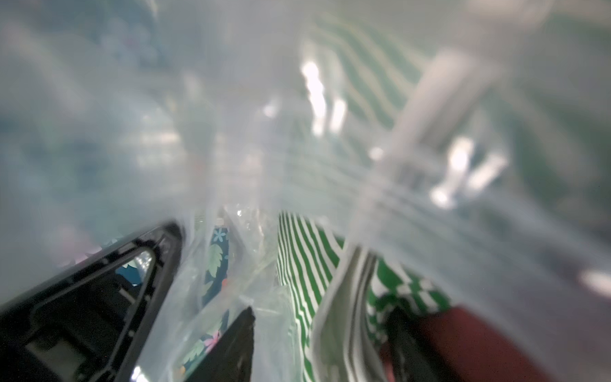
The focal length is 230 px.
Q1. Please compute the straight-line distance between the surface at <438, 364> and the surface at <386, 357>.
A. 6 cm
B. 4 cm
C. 9 cm
D. 3 cm
A1. D

Q2. Estimate, in the real 3D scene, the distance from the surface at <61, 308> to the surface at <371, 304>.
A. 20 cm
B. 13 cm
C. 29 cm
A2. B

Q3. How far away does the surface at <438, 364> sit from the point where this was shot?
A. 14 cm
B. 6 cm
C. 29 cm
D. 3 cm
A3. B

